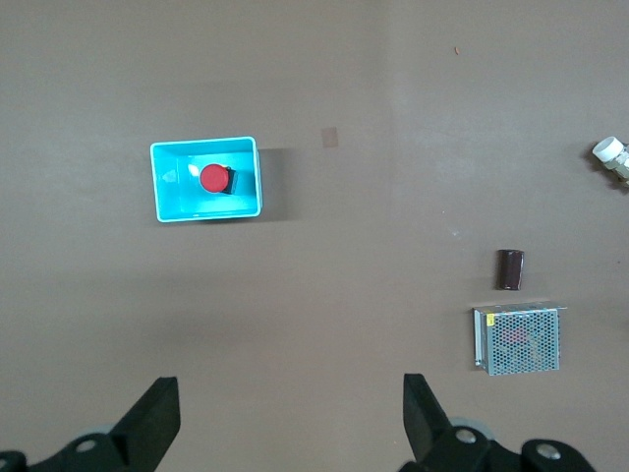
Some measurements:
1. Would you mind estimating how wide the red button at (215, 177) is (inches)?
Approx. 1.6 in.
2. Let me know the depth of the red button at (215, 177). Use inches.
Approx. 20.1 in.
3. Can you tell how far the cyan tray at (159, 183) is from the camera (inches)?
Approx. 20.7 in.
